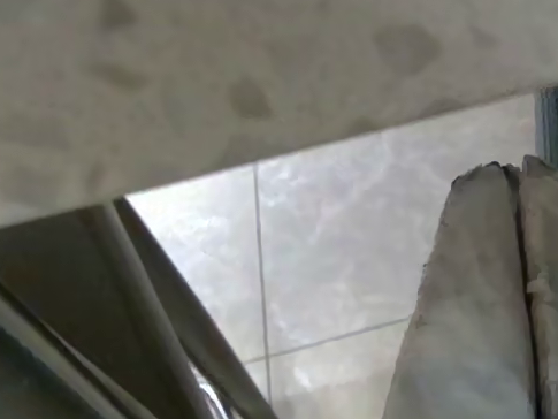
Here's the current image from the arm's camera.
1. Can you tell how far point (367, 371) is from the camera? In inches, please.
38 inches
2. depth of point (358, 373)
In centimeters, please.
97 centimeters
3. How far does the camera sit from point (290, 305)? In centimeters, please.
103 centimeters
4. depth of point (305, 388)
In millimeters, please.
984 millimeters
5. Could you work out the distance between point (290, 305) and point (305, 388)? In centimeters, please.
12 centimeters
